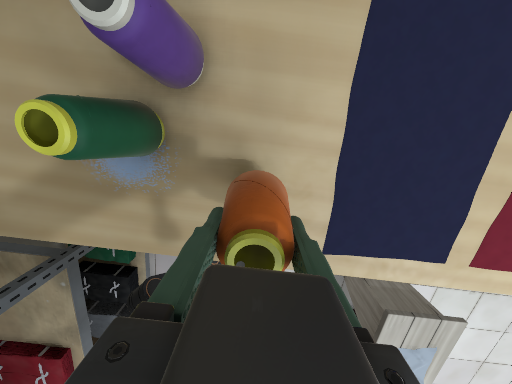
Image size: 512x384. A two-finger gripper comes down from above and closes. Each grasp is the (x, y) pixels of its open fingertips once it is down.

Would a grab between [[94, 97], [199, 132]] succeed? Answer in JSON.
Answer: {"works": false, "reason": "finger_hits_object"}

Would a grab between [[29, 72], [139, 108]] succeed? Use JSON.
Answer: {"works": false, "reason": "slips"}

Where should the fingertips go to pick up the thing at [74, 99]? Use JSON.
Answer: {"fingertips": [[79, 79], [100, 171]]}

